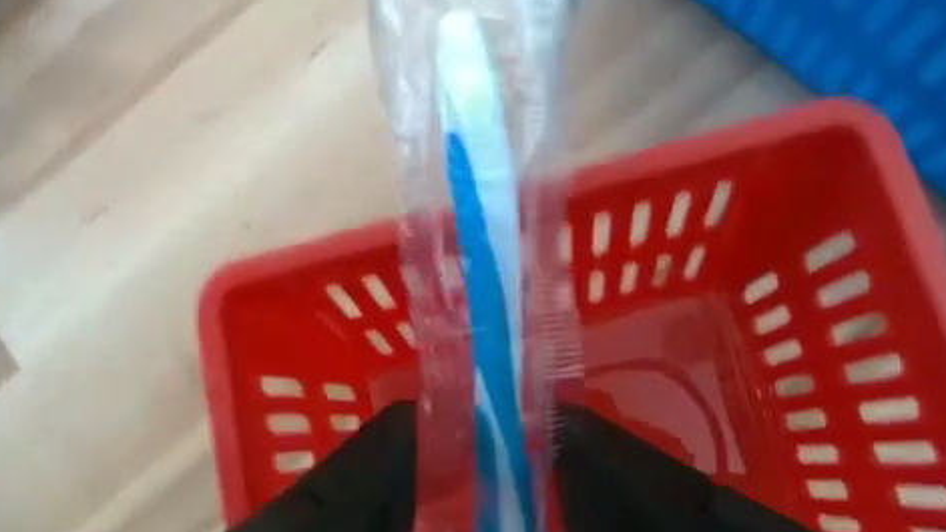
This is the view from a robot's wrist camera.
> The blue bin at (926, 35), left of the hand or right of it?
Right
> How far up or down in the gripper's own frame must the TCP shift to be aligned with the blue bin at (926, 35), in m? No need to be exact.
Up 0.06 m
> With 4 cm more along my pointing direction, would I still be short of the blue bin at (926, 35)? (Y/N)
N
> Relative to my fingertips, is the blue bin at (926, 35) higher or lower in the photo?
Higher
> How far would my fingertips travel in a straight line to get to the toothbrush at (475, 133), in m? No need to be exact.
Roughly 0.05 m
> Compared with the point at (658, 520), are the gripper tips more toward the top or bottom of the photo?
Top
